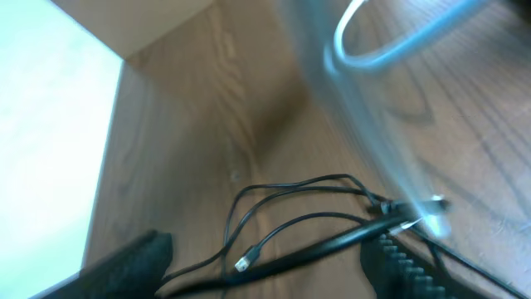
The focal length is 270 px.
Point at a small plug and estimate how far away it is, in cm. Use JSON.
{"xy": [251, 254], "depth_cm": 32.5}
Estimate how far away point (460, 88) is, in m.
0.311
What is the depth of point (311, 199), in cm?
32.6
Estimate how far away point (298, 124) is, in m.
0.391
